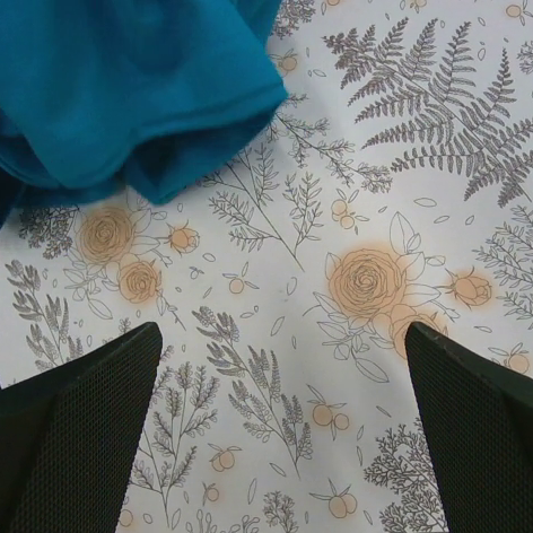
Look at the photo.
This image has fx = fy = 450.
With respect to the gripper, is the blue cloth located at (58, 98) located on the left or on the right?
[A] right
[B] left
B
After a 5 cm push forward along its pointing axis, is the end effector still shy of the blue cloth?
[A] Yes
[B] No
A
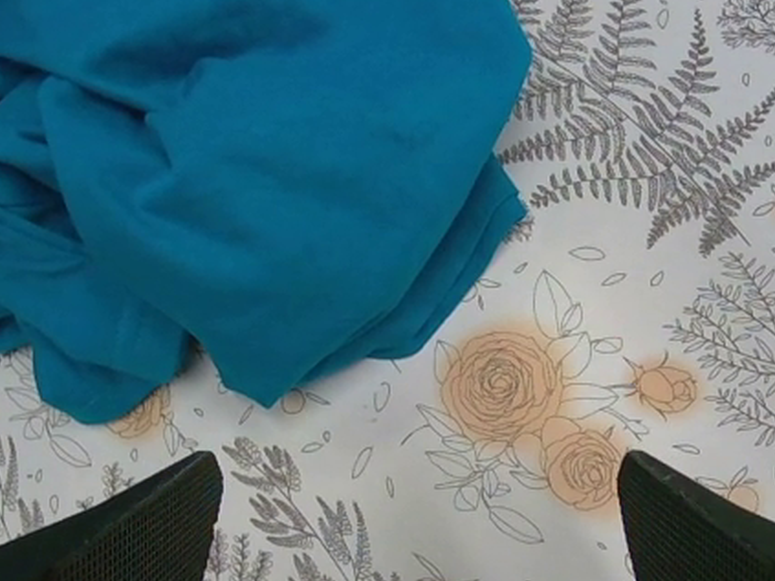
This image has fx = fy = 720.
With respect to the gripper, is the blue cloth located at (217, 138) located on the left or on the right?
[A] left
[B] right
A
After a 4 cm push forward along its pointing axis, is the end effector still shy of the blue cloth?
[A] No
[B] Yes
B
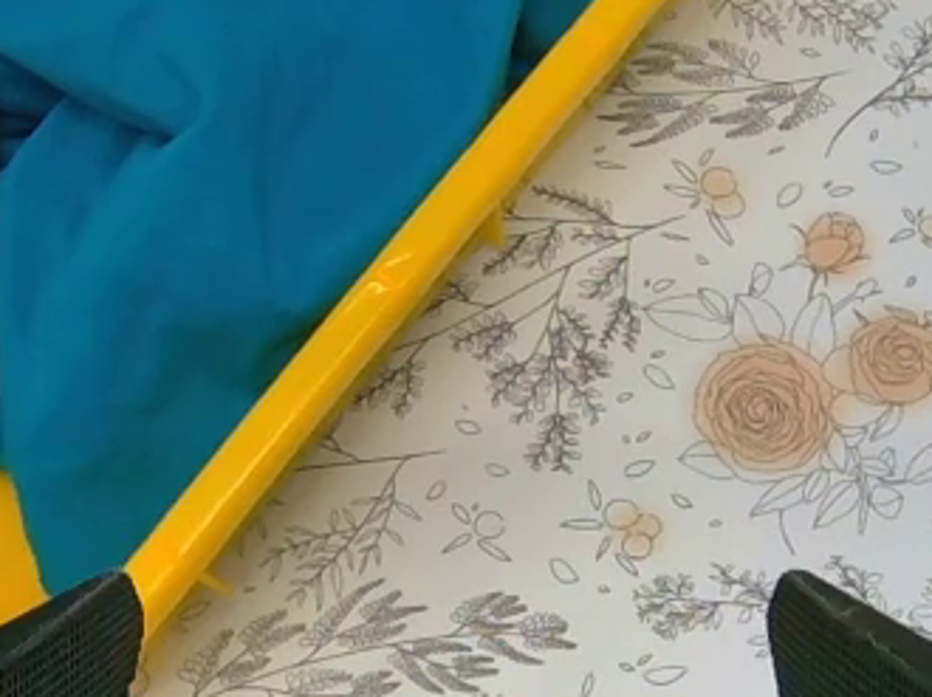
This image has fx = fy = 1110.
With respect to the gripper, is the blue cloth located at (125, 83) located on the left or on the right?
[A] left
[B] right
A
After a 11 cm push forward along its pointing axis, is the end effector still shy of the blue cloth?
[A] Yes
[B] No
A
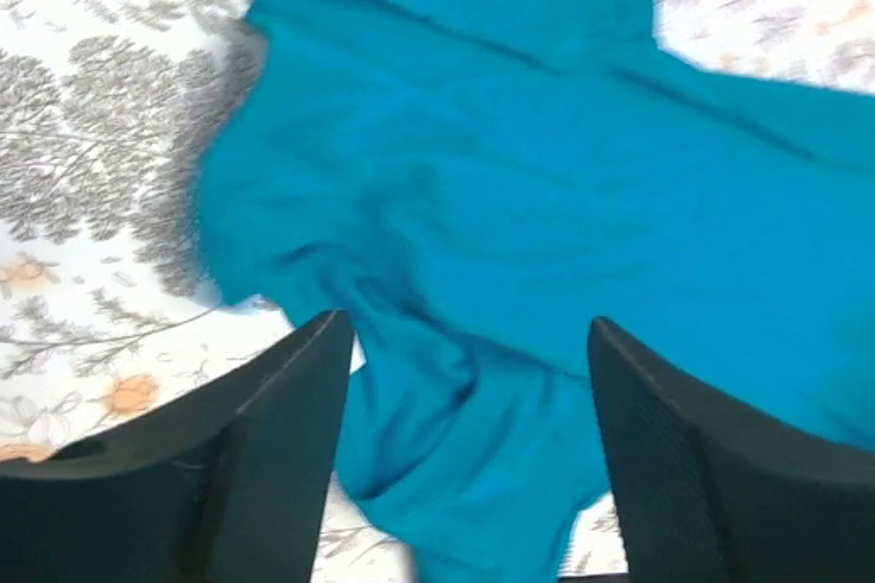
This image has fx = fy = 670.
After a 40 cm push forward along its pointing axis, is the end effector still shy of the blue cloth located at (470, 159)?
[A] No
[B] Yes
A
